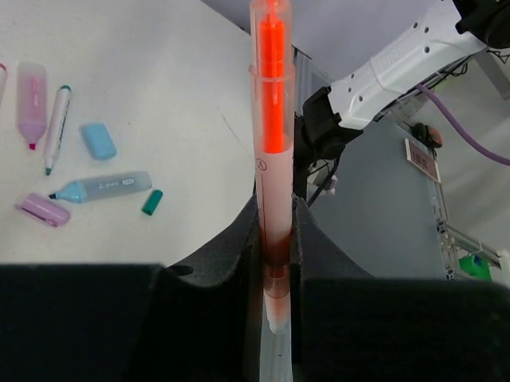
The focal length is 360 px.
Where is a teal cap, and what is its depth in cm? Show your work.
Pixel: (149, 208)
Edge pixels: (145, 214), (160, 190)
Size in the image = √((160 - 145)² + (214 - 190)²) = 28 px
Real size ≈ 3.3 cm
Depth = focal length × real size / size in the image = 360 × 3.3 / 28 = 42.4 cm
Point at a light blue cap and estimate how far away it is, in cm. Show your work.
Pixel: (95, 135)
Edge pixels: (90, 123), (106, 158)
Size in the image = √((106 - 90)² + (158 - 123)²) = 38 px
Real size ≈ 4.5 cm
Depth = focal length × real size / size in the image = 360 × 4.5 / 38 = 42.6 cm
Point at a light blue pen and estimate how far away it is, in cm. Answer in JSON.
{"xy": [91, 189], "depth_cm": 38.1}
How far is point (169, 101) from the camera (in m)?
0.51
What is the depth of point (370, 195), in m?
0.74
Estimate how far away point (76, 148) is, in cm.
39.7
